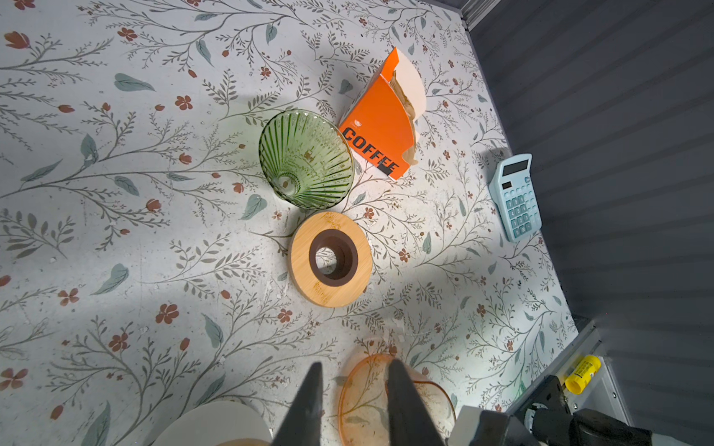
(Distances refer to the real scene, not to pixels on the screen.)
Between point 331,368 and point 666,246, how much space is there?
612mm

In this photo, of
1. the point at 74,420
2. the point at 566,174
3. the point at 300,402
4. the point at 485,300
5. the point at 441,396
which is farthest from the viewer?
the point at 566,174

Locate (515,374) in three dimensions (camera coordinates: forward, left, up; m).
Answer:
(0.453, -0.250, -0.223)

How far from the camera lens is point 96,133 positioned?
25.2cm

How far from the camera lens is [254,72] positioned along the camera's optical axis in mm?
346

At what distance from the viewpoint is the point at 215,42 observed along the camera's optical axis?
1.083 ft

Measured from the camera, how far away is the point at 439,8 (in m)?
0.61

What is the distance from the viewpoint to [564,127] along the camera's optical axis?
0.59m

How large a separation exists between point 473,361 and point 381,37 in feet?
1.68

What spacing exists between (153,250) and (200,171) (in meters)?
0.08

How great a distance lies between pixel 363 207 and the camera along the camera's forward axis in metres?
0.38

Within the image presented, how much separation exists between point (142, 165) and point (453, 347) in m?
0.42

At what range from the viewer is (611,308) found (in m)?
0.58

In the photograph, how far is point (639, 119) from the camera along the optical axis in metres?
0.50

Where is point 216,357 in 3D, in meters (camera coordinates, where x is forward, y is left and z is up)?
(0.260, 0.128, -0.115)

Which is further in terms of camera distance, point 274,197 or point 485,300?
point 485,300

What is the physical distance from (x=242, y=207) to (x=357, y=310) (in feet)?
0.57

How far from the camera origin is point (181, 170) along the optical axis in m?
0.28

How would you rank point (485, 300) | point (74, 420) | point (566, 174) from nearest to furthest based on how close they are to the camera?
point (74, 420) < point (485, 300) < point (566, 174)

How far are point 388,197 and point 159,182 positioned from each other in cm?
27.4

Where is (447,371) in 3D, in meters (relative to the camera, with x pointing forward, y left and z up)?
(0.388, -0.123, -0.188)

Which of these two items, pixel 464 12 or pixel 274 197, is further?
pixel 464 12
